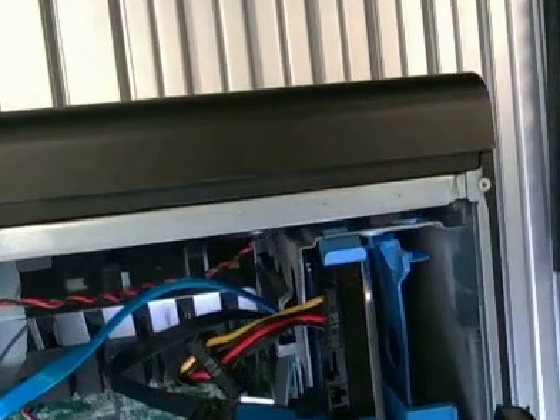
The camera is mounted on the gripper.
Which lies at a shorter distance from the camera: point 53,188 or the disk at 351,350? point 53,188
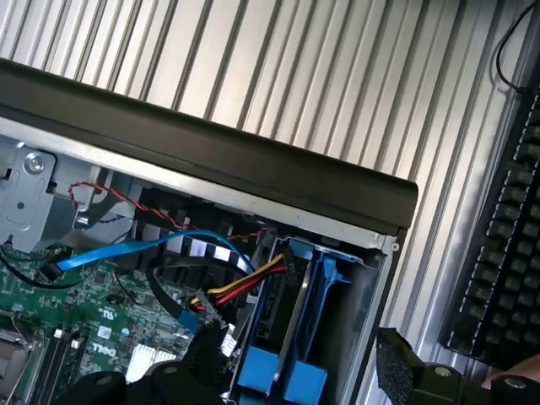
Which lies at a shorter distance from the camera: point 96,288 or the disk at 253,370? disk at 253,370
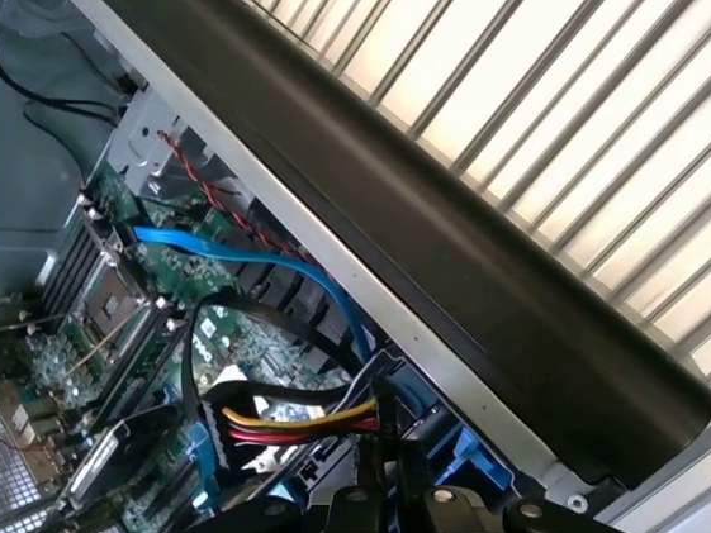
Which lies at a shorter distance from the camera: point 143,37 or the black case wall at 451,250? black case wall at 451,250
